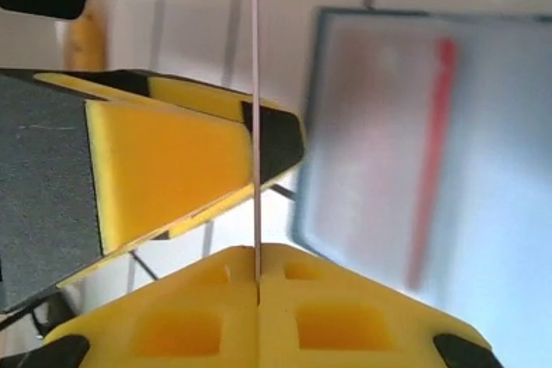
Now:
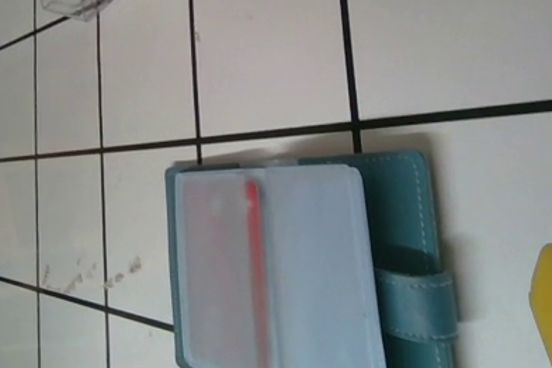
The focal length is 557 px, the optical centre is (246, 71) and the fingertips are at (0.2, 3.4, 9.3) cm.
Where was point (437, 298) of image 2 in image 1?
out of view
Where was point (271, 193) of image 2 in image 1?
[480, 58]
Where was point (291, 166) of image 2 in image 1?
[523, 25]
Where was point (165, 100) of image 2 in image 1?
out of view
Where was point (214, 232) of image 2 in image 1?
[374, 97]
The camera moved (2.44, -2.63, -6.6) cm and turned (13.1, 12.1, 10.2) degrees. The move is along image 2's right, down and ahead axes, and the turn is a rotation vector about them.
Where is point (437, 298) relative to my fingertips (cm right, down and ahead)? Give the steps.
Match in image 1: out of view, so can't triangulate
Depth: about 18.2 cm
Right of the camera = (x - centre x) * depth / focal length = (437 - 246) * 18.2 / 557 = 6.2 cm
Down from the camera = (y - centre y) * depth / focal length = (298 - 71) * 18.2 / 557 = 7.4 cm
Offset = (right, down, depth) - fingertips = (6.2, 7.4, 18.2) - (0.2, 3.4, 9.3) = (6.0, 4.0, 8.9) cm
Between the fingers? no
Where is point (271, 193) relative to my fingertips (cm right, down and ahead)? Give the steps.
Match in image 1: (480, 58)
Lens distortion: small
Corrected for the turn = (480, 58) rotated by (-13.1, -12.1, -10.2) degrees = (359, 154)
Disparity in x = 359 - 271 = 88 px
Pixels from centre = 359 - 246 = 113 px
Depth = (focal length * move right - pixels from centre * move ahead) / disparity = (557 * 2.44 - 113 * (-6.6)) / 88 = (1359.08 - (-745.8)) / 88 = 2104.88 / 88 = 23.9 cm
Right of the camera = (x - centre x) * depth / focal length = (271 - 246) * 23.9 / 557 = 1.1 cm
Down from the camera = (y - centre y) * depth / focal length = (193 - 71) * 23.9 / 557 = 5.2 cm
Offset = (right, down, depth) - fingertips = (1.1, 5.2, 23.9) - (0.2, 3.4, 9.3) = (0.9, 1.8, 14.6) cm
Between the fingers? no
